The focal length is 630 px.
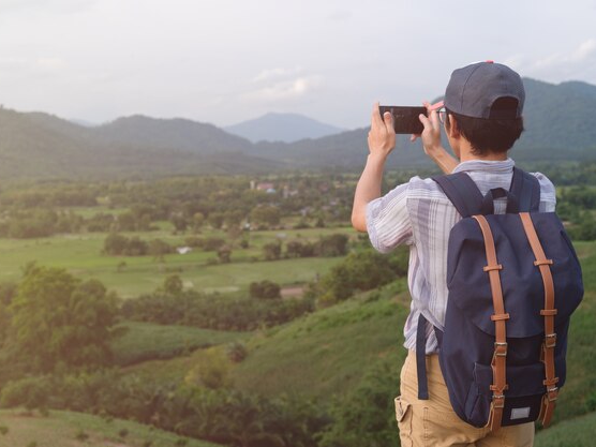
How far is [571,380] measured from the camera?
666cm

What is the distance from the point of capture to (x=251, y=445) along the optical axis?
825 cm

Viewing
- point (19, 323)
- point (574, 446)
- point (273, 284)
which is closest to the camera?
point (574, 446)

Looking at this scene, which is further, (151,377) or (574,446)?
(151,377)

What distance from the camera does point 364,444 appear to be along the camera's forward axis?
6511mm

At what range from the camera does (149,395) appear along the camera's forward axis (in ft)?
33.2

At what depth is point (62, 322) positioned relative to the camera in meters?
14.3

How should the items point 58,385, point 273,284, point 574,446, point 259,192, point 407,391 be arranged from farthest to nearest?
point 259,192 > point 273,284 > point 58,385 > point 574,446 > point 407,391

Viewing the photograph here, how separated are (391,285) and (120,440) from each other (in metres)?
10.2

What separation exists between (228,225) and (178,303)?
34.0ft

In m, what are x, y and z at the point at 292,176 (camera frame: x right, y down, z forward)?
(-0.50, -4.03, 53.97)

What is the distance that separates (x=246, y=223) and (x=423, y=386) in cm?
2893

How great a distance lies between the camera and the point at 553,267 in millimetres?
1149

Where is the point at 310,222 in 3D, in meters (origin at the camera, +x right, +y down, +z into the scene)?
(0.59, -0.05, 30.18)

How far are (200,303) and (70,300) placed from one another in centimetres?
578

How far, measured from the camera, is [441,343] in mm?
1257

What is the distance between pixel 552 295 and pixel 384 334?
10.9 metres

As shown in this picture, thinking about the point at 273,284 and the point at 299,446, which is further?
the point at 273,284

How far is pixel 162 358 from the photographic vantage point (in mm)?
16102

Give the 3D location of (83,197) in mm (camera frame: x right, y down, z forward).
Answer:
(-10877, -1302, 32028)

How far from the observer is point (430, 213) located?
1.22 m

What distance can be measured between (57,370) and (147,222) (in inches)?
613

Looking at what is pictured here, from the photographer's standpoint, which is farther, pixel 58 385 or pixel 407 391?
pixel 58 385
